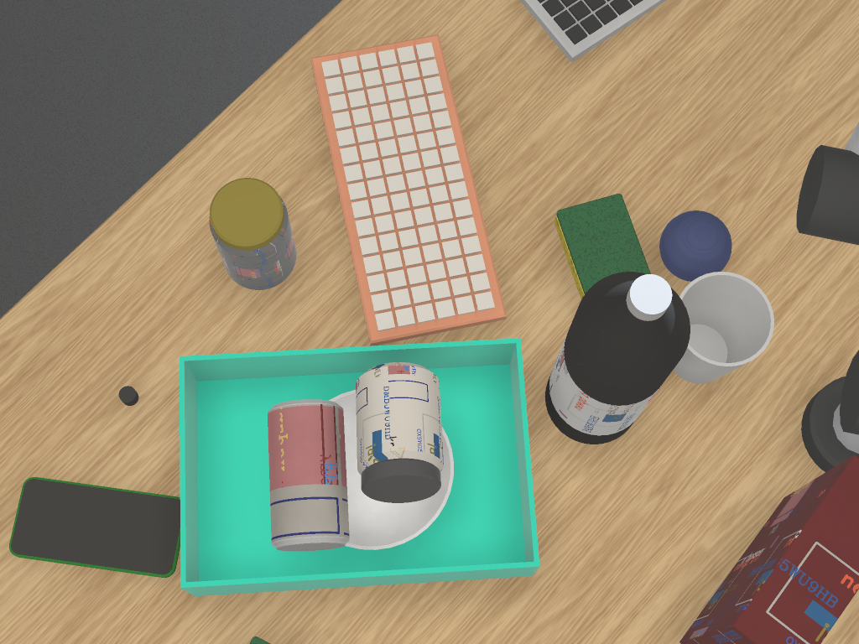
Query: Range to the cup @ 723,325?
Result: Somewhere near 1.24 m.
Query: Give the depth of the cap @ 128,396 relative to the camera.
Result: Estimated at 1.22 m.
Query: From where this photo was taken, how far away is the phone @ 97,527?
Result: Maybe 1.19 m.
Query: Guess how far the jar @ 252,233 is from the lens.
Result: Around 1.16 m.
Query: Which is more close to camera, the spot at pixel 143,312 or the spot at pixel 265,8?
Result: The spot at pixel 143,312 is closer to the camera.
Query: Estimate the camera's range to the spot at pixel 682,284.
Result: Approximately 1.28 m.
